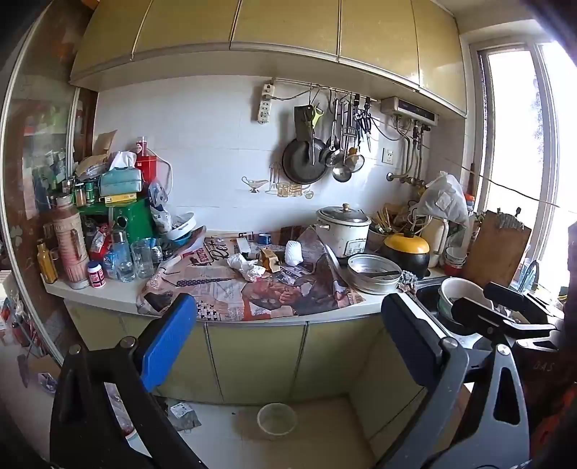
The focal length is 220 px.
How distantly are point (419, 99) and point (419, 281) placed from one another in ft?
2.849

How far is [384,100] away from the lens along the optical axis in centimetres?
94.7

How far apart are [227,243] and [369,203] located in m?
0.802

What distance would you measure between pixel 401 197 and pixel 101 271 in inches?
60.63

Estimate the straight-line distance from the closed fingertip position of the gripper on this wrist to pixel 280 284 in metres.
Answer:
0.657

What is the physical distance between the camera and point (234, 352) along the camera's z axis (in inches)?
27.38

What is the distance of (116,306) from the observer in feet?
1.758

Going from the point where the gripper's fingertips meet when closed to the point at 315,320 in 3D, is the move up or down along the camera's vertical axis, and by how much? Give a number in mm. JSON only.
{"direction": "down", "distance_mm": 257}

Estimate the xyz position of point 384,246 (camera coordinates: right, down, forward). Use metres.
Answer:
(0.434, 0.065, 0.948)

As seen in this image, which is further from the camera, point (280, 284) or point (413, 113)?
point (413, 113)

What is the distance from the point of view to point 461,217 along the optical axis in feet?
2.745

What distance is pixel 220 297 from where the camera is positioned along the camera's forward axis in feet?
2.162

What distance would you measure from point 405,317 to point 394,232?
1052 millimetres

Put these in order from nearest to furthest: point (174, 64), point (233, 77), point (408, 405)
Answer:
point (408, 405) < point (174, 64) < point (233, 77)

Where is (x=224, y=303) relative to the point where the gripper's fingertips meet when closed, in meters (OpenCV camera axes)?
(-0.197, 0.183, 0.504)

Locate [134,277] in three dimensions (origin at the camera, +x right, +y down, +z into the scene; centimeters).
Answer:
(-56.6, 16.6, 65.7)

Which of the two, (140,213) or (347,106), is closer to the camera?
(140,213)

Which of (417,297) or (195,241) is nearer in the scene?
(417,297)

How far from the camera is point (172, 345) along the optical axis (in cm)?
8.3

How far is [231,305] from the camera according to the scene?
63.0 cm

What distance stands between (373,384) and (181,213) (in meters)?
1.231

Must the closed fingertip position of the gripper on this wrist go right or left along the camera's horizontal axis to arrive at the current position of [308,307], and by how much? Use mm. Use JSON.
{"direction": "right", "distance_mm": 60}

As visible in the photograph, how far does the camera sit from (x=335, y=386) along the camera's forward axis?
2.971ft

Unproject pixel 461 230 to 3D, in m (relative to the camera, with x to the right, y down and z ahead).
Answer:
(0.896, -0.012, 0.899)

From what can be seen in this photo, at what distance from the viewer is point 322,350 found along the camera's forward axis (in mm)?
764

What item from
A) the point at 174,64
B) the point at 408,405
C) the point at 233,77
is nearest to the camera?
the point at 408,405

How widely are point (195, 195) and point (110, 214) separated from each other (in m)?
0.444
